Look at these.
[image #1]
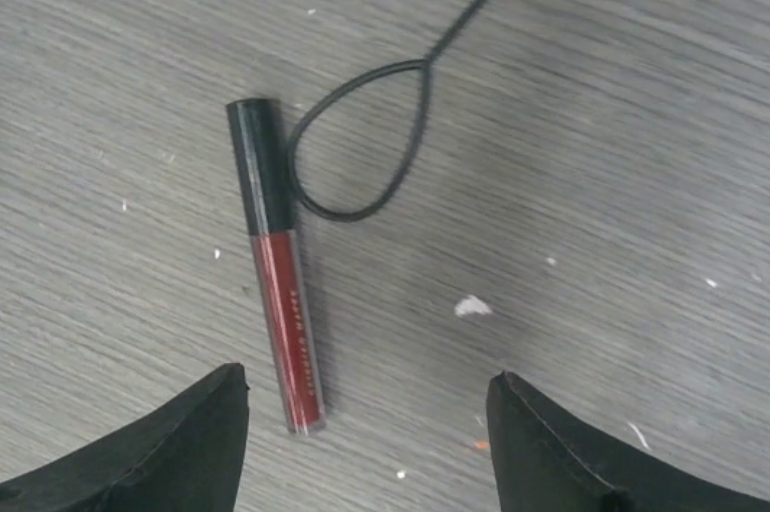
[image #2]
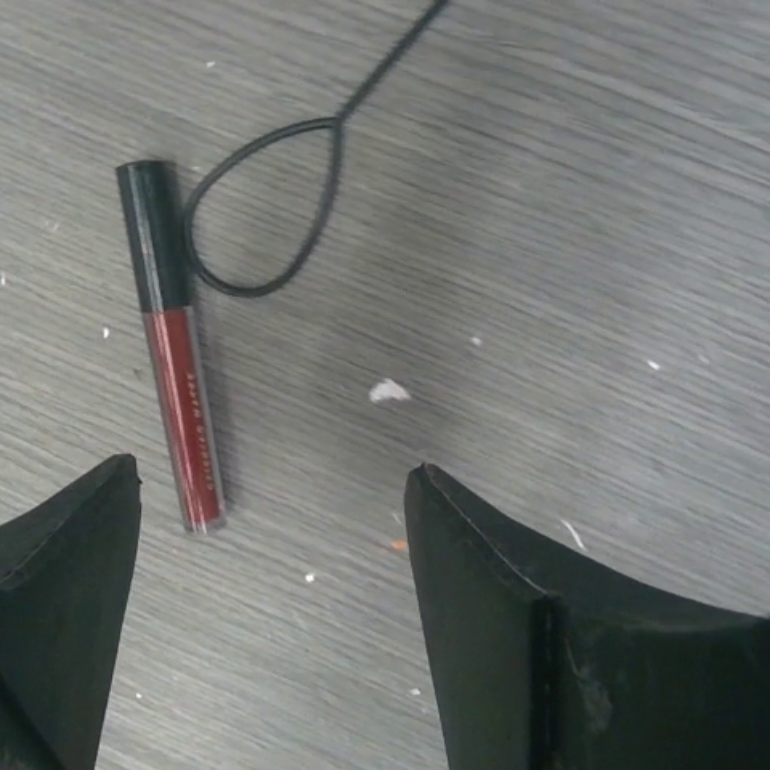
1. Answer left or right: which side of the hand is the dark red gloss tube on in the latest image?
Left
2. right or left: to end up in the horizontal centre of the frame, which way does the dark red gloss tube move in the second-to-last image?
Right
